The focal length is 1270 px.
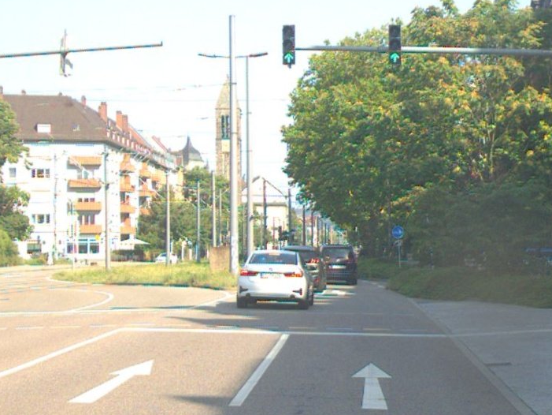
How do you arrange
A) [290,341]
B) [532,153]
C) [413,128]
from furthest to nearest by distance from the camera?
[413,128], [532,153], [290,341]

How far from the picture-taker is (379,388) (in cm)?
1418

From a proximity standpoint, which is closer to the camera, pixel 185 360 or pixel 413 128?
pixel 185 360

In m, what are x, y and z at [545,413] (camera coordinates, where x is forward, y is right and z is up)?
(12.10, 2.60, -1.89)

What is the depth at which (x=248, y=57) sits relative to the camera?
49118 mm

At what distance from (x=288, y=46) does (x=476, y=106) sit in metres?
39.6

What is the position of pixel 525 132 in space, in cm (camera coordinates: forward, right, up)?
(6596, 1303, 373)

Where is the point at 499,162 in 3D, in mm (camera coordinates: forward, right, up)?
(70979, 12580, 2425)

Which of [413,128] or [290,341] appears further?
[413,128]

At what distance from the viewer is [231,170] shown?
4886cm

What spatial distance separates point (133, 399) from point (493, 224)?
1022 inches

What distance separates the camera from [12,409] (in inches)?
476

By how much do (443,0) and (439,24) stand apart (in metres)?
6.34

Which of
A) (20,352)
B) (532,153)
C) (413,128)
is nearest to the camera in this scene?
(20,352)

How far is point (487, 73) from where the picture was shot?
216ft

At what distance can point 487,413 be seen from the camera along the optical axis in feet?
40.4

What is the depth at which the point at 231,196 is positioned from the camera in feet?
160

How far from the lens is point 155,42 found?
27338 millimetres

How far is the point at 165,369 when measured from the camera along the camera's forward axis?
52.7 ft

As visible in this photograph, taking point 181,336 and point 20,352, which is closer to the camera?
point 20,352

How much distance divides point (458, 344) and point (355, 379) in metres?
5.59

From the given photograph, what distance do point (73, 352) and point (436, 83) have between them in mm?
52327

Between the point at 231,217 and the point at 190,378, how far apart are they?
33.9 meters
